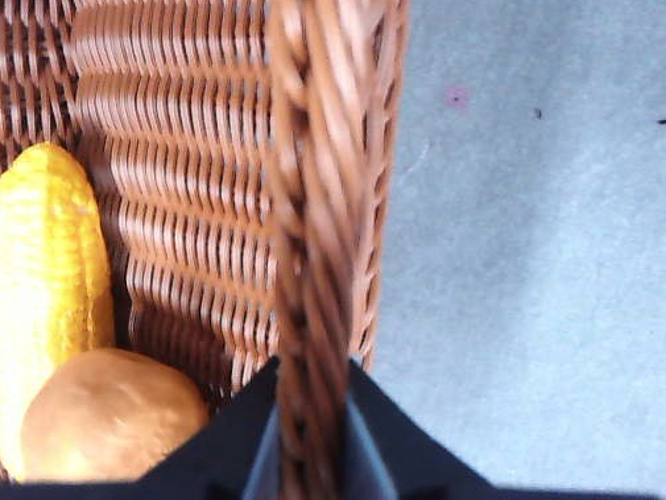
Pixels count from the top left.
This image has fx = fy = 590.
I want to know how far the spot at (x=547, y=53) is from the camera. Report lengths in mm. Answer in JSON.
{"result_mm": 278}
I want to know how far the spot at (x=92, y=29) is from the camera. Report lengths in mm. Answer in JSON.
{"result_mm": 222}
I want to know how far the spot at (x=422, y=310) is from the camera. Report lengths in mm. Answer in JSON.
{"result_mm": 301}
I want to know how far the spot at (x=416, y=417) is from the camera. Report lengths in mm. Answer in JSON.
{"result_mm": 309}
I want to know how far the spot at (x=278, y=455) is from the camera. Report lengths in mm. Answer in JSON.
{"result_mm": 87}
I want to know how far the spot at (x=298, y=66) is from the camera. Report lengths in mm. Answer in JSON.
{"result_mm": 101}
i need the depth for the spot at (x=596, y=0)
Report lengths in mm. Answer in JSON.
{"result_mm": 272}
